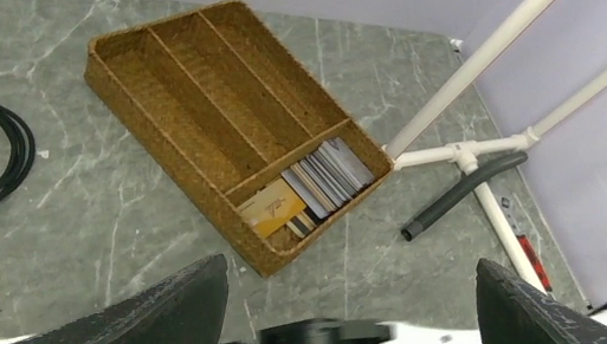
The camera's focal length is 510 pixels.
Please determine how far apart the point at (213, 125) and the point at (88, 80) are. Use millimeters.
161 mm
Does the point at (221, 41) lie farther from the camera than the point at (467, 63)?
Yes
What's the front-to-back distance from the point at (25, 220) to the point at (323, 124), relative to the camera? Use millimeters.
209 mm
